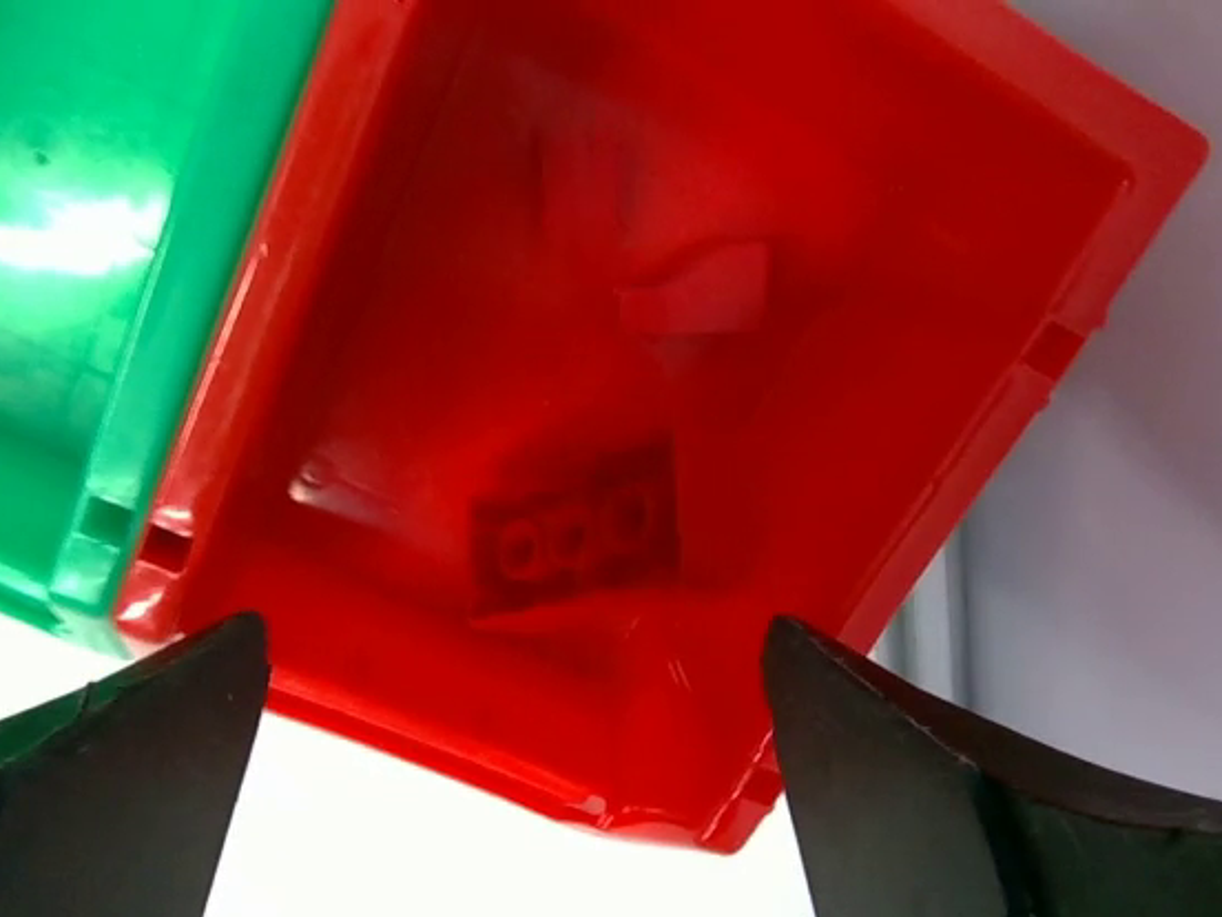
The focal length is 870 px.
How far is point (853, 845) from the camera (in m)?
0.106
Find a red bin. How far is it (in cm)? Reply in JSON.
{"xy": [649, 320], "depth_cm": 20.0}
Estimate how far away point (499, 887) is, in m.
0.263
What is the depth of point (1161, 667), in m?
0.235
